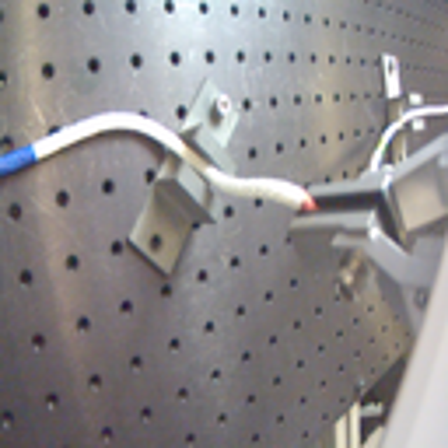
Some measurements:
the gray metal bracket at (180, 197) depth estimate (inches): 7.6
